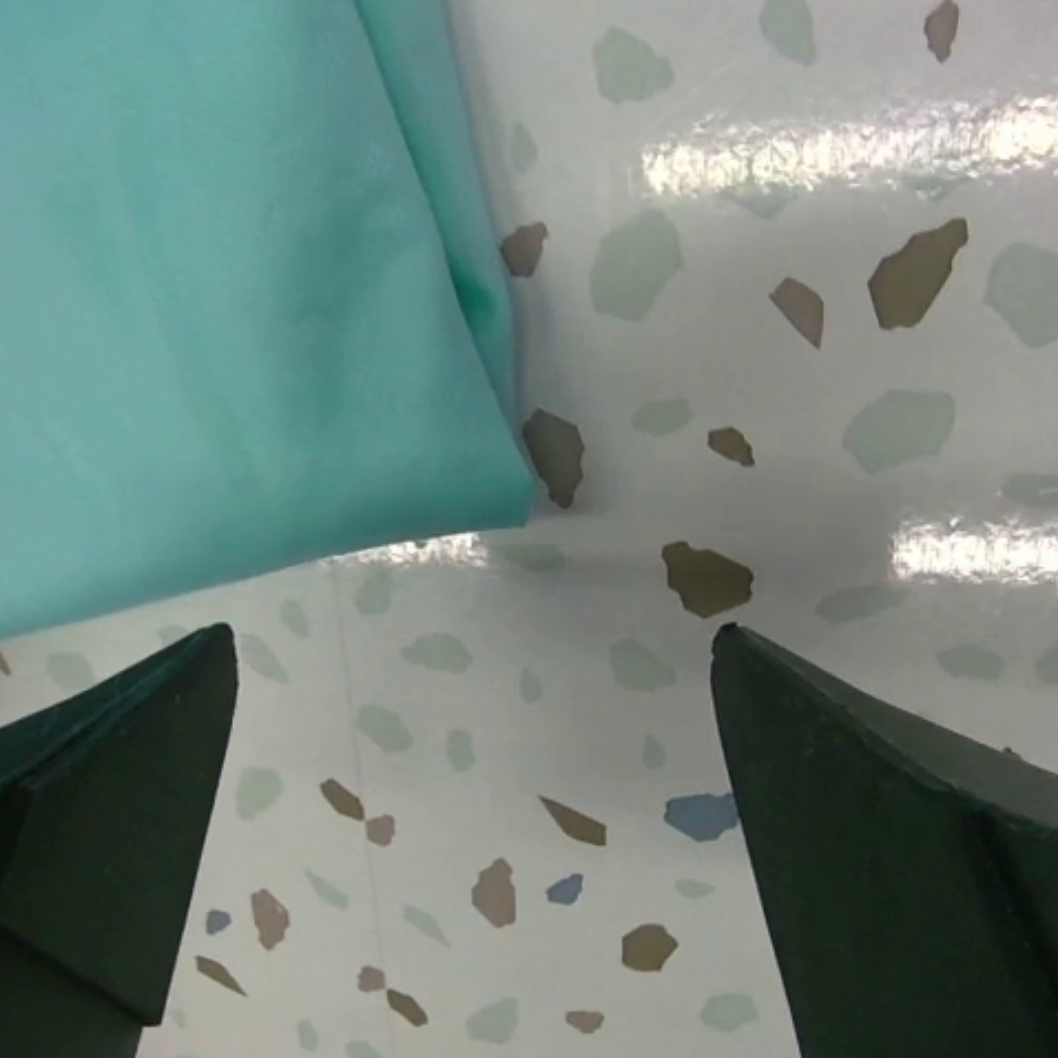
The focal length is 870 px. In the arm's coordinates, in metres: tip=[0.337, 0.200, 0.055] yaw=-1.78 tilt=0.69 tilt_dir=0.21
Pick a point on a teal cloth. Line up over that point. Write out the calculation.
Teal cloth: at (136, 319)
Where the gripper would land: (540, 575)
Offset right in the picture: about -0.081 m
Offset up in the picture: about 0.054 m
Picture right, in the arm's axes = (cos(yaw), sin(yaw)) = (cos(-1.78), sin(-1.78)) = (-0.208, -0.978)
Picture up, in the arm's axes = (-sin(yaw), cos(yaw)) = (0.978, -0.208)
Move = offset right * picture right + offset up * picture up = -0.081 * (-0.208, -0.978) + 0.054 * (0.978, -0.208) = (0.070, 0.068) m
Goal = tip + move = (0.337, 0.200) + (0.070, 0.068) = (0.407, 0.268) m
Length of the move = sqrt(0.070^2 + 0.068^2) = 0.098 m
Lined up already (within 0.02 m)? 0.098 >= 0.02, so no
